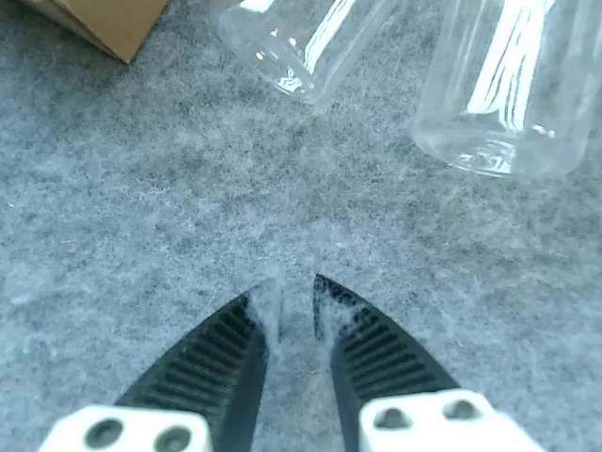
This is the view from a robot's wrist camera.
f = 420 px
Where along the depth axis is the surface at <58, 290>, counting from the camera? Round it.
Depth: 0.14 m.
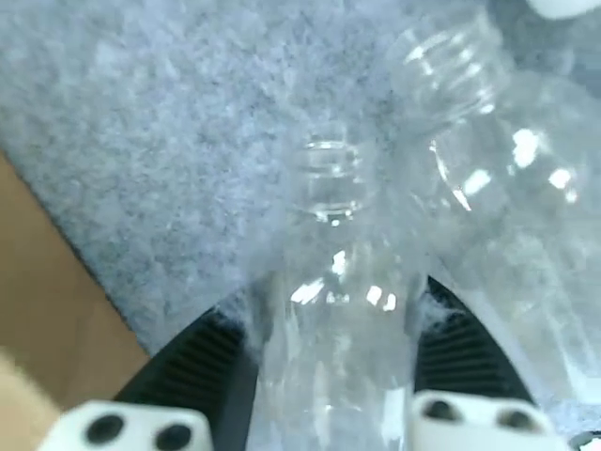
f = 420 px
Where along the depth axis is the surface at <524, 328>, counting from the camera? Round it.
Depth: 0.16 m.
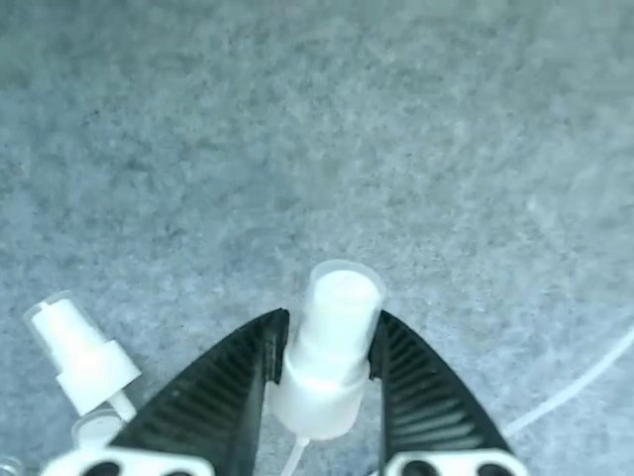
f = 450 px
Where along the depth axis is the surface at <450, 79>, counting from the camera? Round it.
Depth: 0.16 m.
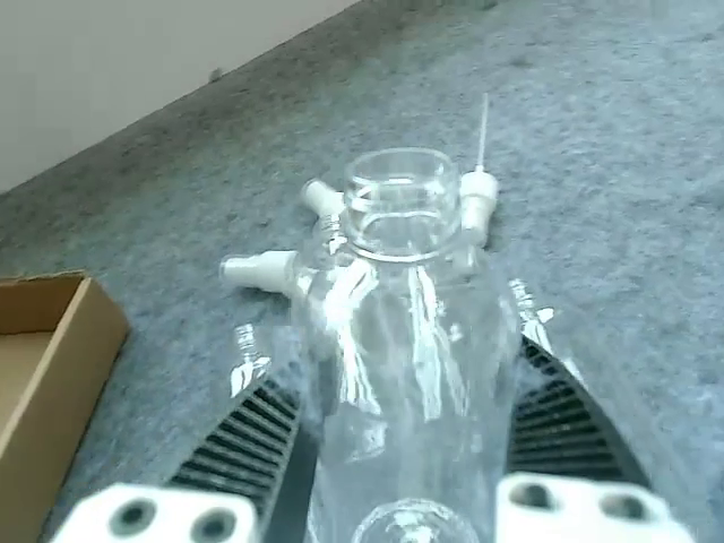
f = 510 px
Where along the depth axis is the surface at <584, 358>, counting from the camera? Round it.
Depth: 0.22 m.
